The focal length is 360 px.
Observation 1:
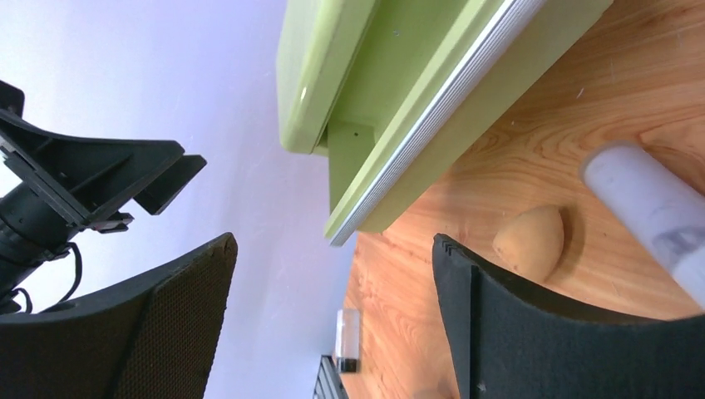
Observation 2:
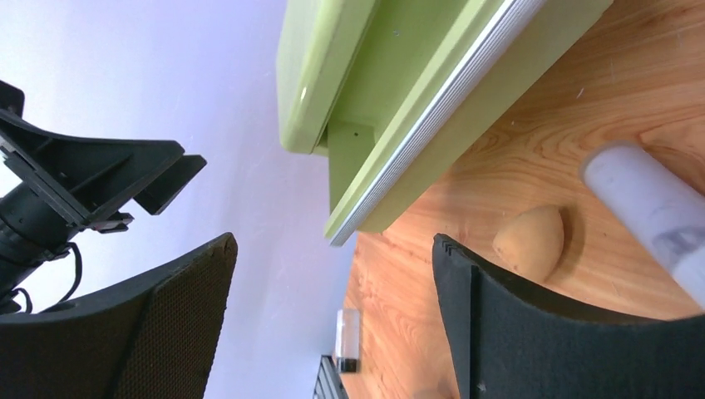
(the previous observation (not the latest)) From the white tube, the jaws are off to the left as seen in the photo.
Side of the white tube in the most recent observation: right.
